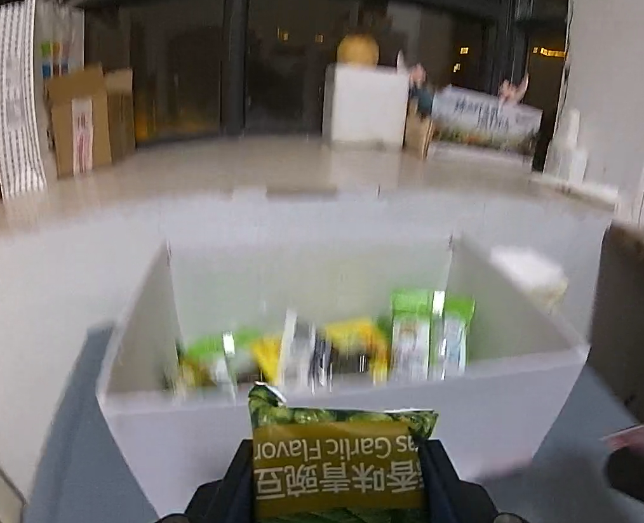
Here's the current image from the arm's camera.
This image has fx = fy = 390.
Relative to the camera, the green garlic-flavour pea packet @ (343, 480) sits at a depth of 9.4 centimetres.
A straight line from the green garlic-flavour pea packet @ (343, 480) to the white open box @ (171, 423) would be 10.6 centimetres long.
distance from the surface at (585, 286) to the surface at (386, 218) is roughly 46.6 centimetres
